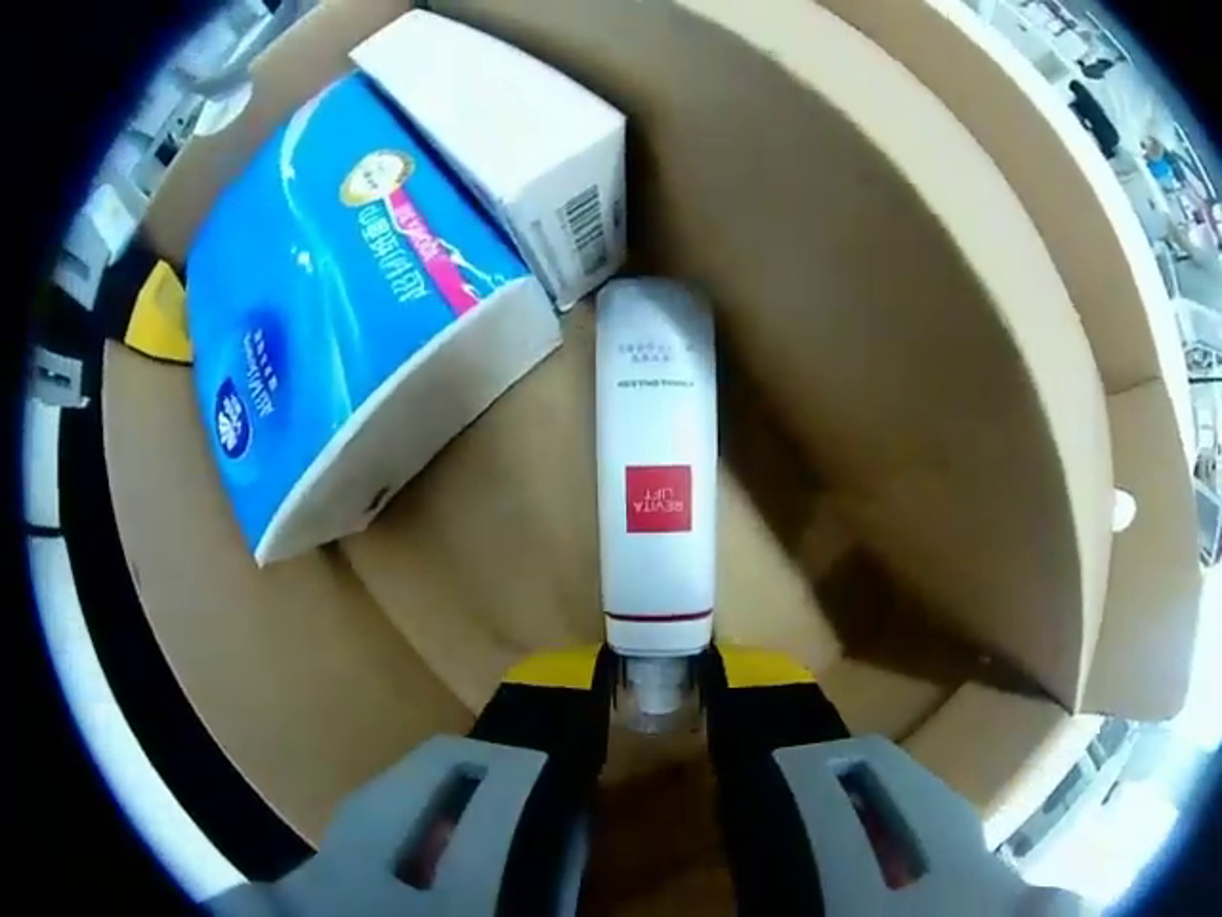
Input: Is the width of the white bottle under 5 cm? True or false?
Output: True.
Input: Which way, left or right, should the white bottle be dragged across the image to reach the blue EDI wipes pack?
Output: Left.
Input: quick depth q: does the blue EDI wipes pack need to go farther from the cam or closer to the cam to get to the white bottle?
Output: Farther.
